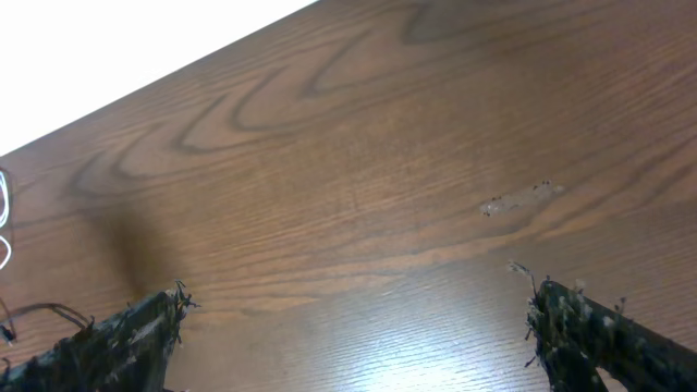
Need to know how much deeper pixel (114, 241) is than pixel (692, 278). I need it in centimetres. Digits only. 17.9
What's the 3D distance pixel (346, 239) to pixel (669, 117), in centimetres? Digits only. 34.1
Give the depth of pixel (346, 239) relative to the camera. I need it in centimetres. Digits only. 41.0
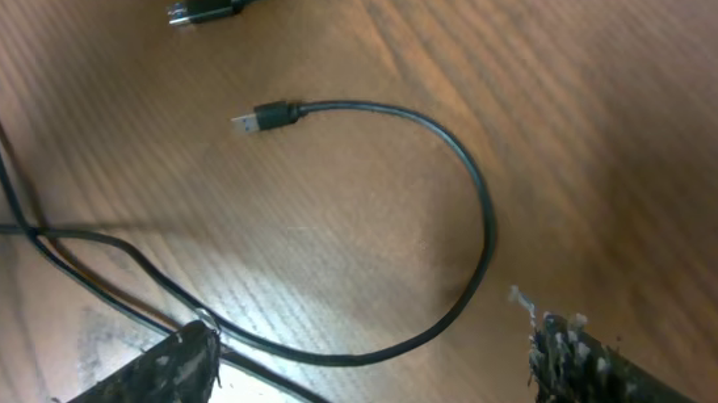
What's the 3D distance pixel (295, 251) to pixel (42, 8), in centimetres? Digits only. 22.3
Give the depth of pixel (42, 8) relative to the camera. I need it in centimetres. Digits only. 26.8
